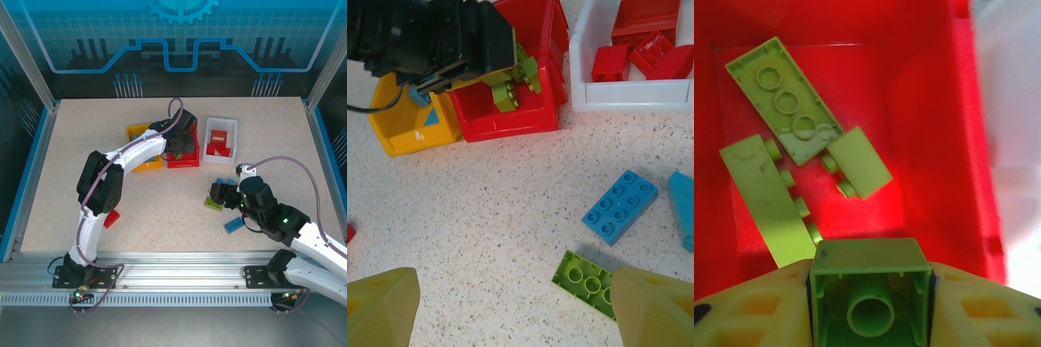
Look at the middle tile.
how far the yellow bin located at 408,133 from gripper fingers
33.8 cm
